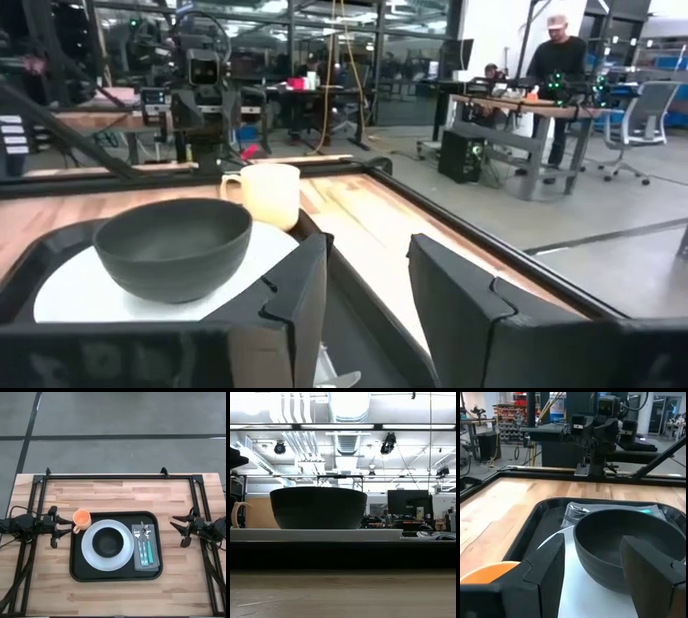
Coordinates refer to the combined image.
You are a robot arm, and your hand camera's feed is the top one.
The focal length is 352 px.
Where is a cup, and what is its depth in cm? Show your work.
Position in the image: (269, 194)
Endpoints: (255, 220), (265, 163)
Size in the image = √((265 − 255)² + (220 − 163)²) = 58 px
Actual size ≈ 8.4 cm
Distance from the camera = focal length × actual size ÷ size in the image = 352 × 8.4 ÷ 58 = 51.0 cm
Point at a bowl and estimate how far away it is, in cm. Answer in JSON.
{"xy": [172, 245], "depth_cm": 39.9}
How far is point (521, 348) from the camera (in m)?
0.054
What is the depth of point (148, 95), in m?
0.528
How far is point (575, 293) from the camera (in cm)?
39.3
